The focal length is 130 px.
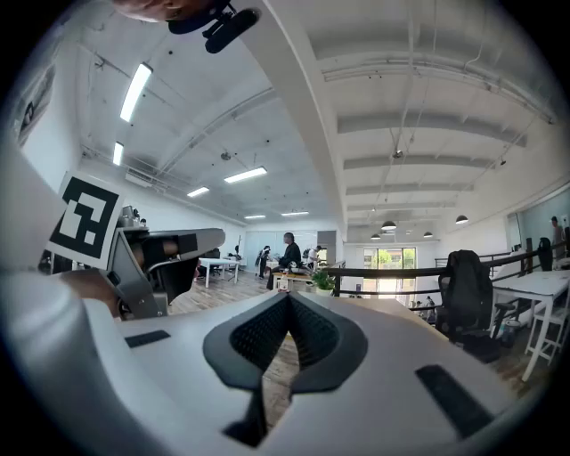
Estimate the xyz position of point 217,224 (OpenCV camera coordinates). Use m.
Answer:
(-3.608, -0.128, 6.527)

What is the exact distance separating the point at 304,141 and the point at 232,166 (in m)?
3.620

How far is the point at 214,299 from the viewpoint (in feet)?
8.392

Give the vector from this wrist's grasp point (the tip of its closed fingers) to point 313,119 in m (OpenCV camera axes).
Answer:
(0.211, -0.908, 0.787)

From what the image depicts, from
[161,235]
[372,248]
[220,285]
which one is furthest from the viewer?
[372,248]

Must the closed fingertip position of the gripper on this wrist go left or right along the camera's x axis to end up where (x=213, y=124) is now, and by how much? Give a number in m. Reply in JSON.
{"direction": "left", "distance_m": 1.453}

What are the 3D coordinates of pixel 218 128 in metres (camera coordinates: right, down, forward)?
(-1.398, -2.012, 2.206)

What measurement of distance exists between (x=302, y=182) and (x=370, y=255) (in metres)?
5.113

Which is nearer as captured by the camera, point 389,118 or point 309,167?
point 389,118

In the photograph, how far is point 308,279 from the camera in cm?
221.9

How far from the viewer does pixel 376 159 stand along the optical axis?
317.6cm

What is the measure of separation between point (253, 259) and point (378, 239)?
22.017ft

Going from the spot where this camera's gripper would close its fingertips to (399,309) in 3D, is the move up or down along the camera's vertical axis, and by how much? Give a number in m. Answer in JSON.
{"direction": "down", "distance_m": 0.549}

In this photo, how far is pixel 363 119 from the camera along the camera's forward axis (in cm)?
202.9

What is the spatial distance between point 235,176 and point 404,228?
8038mm

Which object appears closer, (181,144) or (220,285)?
(181,144)

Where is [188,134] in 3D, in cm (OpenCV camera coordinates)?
(-226.7, -212.0, 231.0)

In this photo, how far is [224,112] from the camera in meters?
1.885

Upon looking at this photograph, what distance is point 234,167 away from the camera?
3994mm

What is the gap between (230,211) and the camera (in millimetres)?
6599

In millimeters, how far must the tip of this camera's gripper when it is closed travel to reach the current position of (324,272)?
1138

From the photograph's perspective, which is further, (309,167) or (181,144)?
(309,167)

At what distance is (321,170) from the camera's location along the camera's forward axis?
1.535 meters

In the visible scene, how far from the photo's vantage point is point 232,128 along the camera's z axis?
2.480 meters

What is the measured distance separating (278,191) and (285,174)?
53.44 inches

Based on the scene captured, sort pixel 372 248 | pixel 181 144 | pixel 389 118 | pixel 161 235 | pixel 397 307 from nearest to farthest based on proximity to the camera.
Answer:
pixel 161 235
pixel 397 307
pixel 389 118
pixel 181 144
pixel 372 248

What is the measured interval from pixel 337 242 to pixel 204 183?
652.1cm
